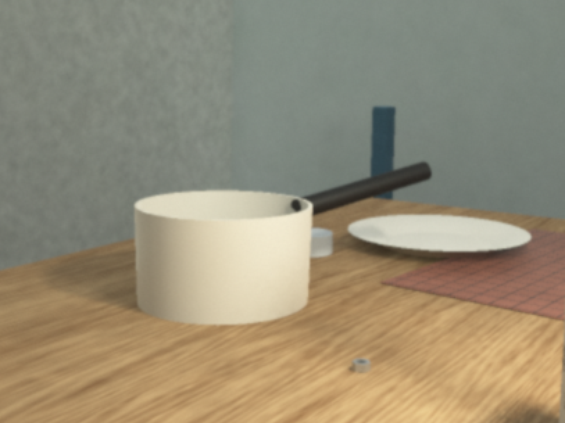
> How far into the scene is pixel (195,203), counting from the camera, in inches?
36.6 inches.
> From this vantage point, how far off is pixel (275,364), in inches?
27.3 inches.
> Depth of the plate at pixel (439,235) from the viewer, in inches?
45.9 inches.
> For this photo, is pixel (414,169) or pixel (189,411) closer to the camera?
Pixel (189,411).
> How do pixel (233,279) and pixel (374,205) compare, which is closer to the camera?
Pixel (233,279).
